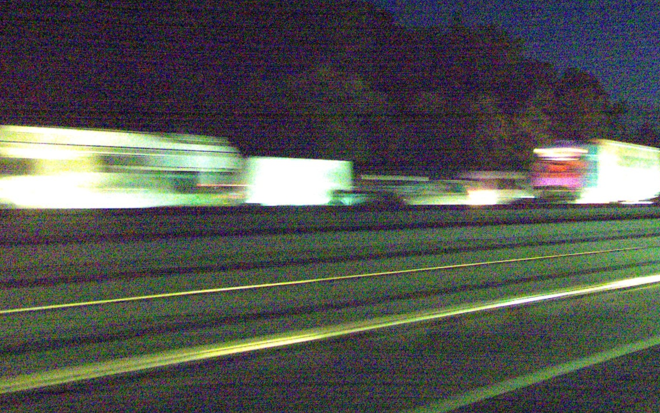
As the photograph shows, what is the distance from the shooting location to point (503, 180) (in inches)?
1046

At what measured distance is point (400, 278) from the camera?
344cm

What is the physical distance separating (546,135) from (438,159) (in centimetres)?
1794

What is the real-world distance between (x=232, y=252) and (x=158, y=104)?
66.1 meters

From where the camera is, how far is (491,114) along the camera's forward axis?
69923mm

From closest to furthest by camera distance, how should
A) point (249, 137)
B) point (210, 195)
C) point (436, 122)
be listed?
1. point (210, 195)
2. point (249, 137)
3. point (436, 122)

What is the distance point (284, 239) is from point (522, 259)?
237cm

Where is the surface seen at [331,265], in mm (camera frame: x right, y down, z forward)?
(11, 380, 3124)

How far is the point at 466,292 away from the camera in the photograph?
379cm

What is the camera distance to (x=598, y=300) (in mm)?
5317

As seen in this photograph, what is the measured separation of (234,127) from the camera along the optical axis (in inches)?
2120

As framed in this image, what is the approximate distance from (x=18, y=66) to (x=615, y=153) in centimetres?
6812

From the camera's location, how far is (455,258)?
366 centimetres

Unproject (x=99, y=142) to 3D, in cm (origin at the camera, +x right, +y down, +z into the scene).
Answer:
(-782, -210, 1596)

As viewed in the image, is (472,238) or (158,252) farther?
(472,238)

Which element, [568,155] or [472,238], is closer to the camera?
[472,238]

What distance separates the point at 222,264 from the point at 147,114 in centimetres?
6644

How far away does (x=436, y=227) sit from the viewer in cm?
382

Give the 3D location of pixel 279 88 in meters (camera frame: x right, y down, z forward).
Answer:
(-6.85, -15.48, 62.51)

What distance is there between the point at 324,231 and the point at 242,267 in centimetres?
69

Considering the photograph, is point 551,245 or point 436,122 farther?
point 436,122

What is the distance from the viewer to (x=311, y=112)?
5363cm

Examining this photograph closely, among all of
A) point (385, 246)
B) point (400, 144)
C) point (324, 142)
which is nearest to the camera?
point (385, 246)
